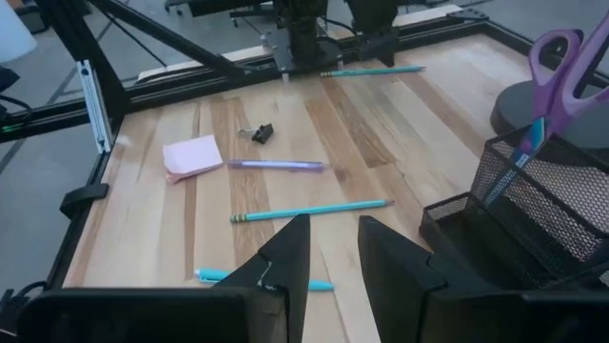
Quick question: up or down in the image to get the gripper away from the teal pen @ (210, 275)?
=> up
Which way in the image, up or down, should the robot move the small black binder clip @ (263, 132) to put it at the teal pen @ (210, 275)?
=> down
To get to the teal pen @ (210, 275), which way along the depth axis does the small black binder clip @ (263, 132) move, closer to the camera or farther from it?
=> closer
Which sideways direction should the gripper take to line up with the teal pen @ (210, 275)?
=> left
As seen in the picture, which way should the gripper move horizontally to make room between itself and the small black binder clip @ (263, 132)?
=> right
